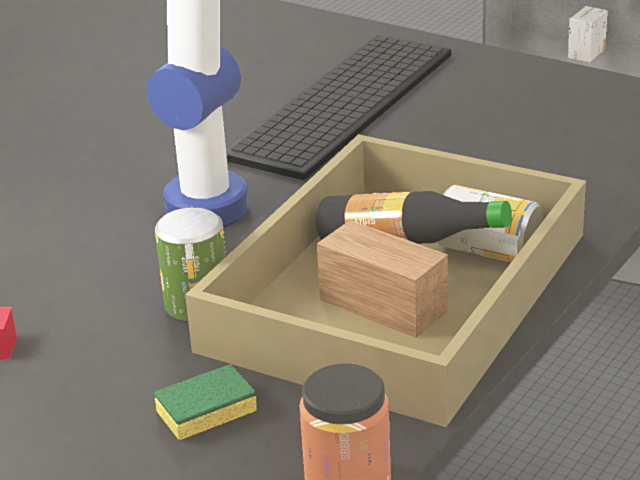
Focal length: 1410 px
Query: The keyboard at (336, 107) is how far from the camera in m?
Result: 2.0
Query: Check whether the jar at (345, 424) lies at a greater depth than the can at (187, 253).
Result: no
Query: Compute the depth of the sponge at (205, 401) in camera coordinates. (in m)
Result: 1.4
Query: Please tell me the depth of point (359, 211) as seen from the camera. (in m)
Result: 1.6
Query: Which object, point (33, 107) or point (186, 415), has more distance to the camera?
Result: point (33, 107)
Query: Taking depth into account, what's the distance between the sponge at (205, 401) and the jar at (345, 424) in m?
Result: 0.2
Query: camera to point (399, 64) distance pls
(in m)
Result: 2.1
